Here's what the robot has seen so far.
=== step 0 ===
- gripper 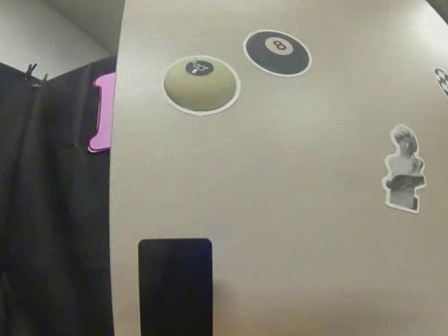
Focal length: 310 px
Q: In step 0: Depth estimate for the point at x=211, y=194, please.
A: Around 19.0 centimeters
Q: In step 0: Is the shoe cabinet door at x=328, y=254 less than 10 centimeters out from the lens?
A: No
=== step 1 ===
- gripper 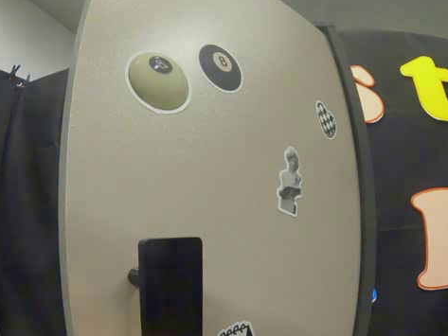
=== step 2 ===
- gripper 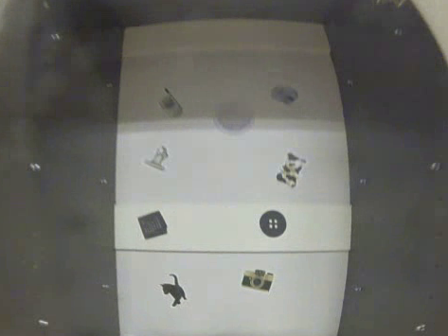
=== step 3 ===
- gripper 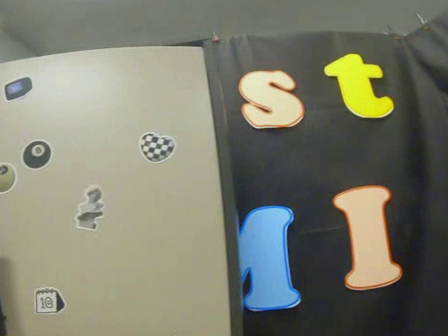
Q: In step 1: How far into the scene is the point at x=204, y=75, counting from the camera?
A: Around 20.3 centimeters
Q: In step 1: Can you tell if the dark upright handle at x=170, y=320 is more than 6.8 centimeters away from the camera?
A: Yes
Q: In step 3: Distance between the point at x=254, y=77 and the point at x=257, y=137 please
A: Around 21.1 centimeters
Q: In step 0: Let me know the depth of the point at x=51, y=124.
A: Around 90.8 centimeters
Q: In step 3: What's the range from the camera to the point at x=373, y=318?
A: Around 59.7 centimeters
